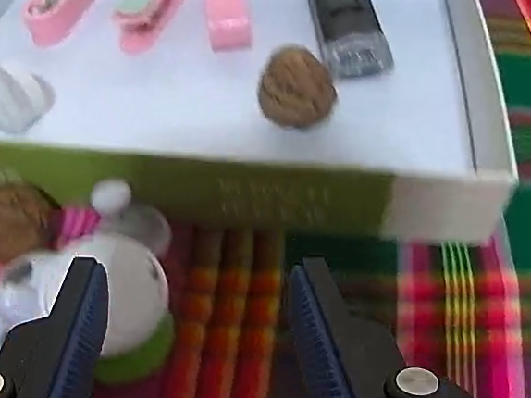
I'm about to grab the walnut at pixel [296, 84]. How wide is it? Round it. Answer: 0.03 m
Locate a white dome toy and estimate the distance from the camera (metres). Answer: [133, 297], 0.14 m
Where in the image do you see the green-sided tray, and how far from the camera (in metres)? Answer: [483, 65], 0.18 m
